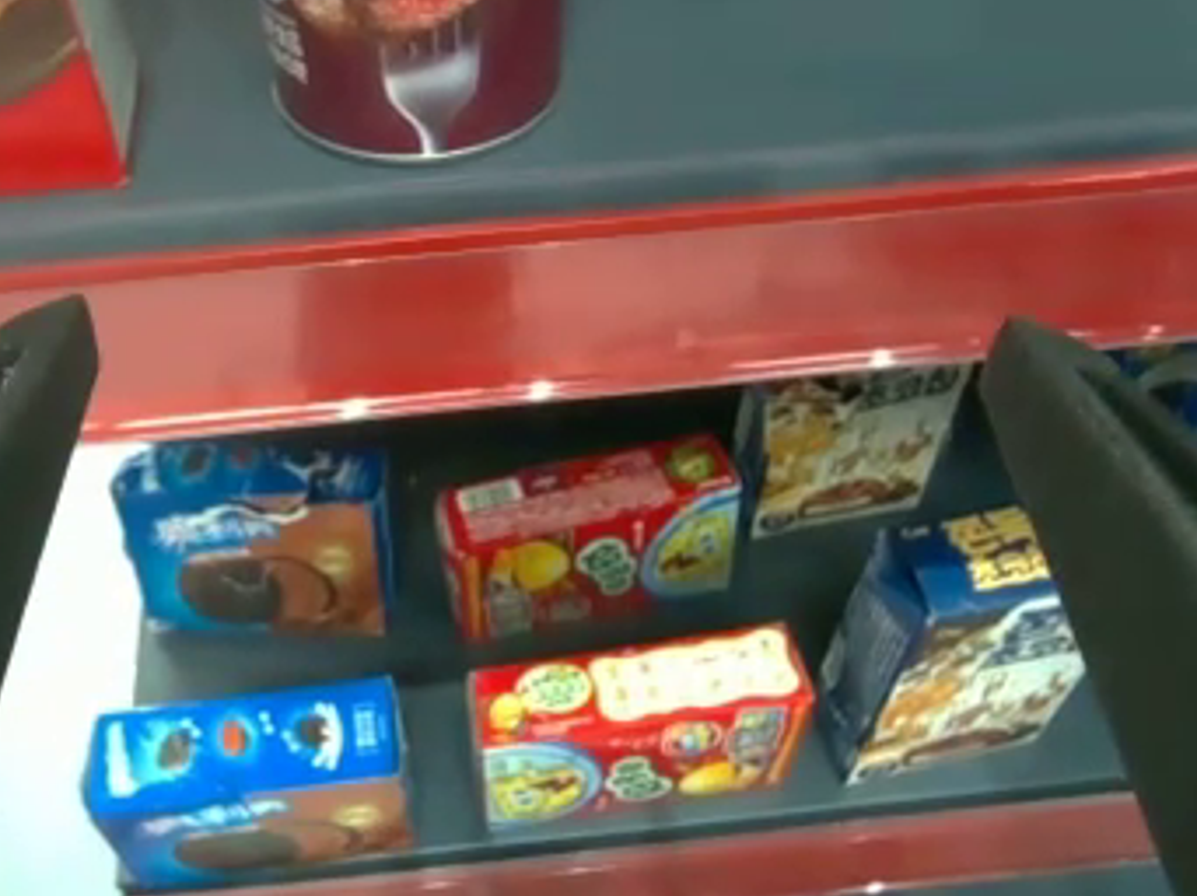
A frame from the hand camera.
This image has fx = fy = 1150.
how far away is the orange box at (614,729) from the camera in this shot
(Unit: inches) Approximately 18.4 in.
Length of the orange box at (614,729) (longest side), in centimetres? Approximately 13.9 cm.
